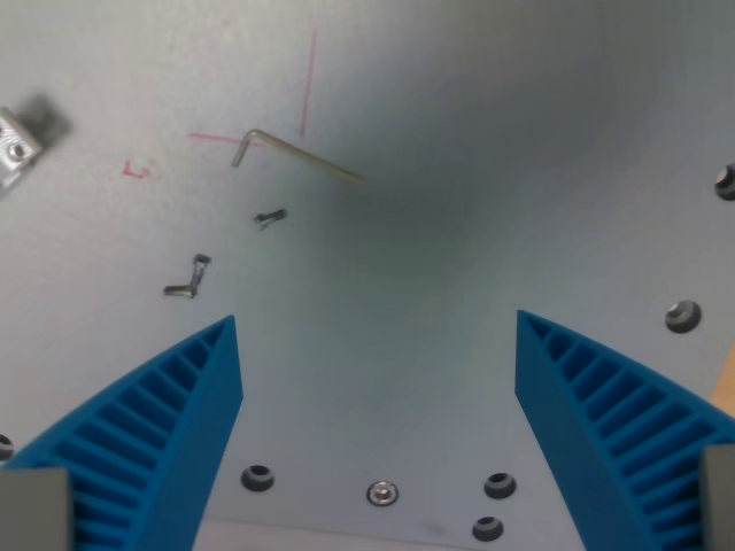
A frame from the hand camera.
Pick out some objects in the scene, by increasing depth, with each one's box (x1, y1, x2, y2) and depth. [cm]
- silver metal bracket: [0, 108, 42, 192], 29.2 cm
- hex key: [232, 129, 364, 184], 31.5 cm
- small metal screw: [254, 209, 288, 231], 33.1 cm
- small metal screw: [366, 481, 399, 507], 39.1 cm

